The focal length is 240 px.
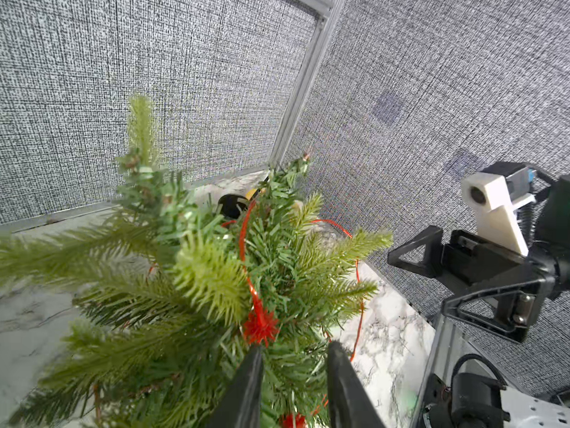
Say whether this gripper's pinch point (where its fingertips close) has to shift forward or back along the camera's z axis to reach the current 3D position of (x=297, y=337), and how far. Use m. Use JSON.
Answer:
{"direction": "forward", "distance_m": 0.073}

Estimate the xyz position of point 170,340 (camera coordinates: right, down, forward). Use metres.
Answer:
(-0.066, 0.068, 0.138)

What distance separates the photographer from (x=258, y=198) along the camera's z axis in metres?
0.147

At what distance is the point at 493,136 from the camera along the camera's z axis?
52.0 cm

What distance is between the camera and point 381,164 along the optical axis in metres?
0.689

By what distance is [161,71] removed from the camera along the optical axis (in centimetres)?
48.1

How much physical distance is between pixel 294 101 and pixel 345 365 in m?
0.823

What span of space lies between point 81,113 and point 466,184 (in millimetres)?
594

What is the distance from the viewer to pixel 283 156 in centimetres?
90.5

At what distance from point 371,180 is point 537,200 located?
1.558 feet

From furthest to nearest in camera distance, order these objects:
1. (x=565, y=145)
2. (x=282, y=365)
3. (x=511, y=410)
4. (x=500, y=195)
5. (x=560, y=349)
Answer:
1. (x=560, y=349)
2. (x=565, y=145)
3. (x=511, y=410)
4. (x=500, y=195)
5. (x=282, y=365)

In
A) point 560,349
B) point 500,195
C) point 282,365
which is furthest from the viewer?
point 560,349

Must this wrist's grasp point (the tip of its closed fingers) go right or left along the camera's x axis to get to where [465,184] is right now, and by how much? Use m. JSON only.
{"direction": "right", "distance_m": 0.188}

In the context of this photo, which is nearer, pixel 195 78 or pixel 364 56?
pixel 195 78

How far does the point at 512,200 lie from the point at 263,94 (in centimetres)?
63.5

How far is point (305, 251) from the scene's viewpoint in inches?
7.25

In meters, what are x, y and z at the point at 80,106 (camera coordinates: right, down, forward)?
(-0.354, -0.174, 0.425)

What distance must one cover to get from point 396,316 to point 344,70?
650 mm

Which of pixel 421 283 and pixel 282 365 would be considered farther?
pixel 421 283

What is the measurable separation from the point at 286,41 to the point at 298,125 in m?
0.239

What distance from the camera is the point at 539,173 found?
9.80 inches

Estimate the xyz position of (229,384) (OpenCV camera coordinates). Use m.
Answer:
(-0.017, 0.048, 0.071)

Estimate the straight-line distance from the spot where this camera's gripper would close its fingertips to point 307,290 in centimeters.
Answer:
8.0

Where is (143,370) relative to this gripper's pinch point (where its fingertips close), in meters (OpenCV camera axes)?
(-0.080, 0.028, 0.037)

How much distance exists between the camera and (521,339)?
0.209m

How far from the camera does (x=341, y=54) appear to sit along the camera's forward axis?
0.678 m

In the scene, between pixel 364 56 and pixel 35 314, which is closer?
pixel 35 314
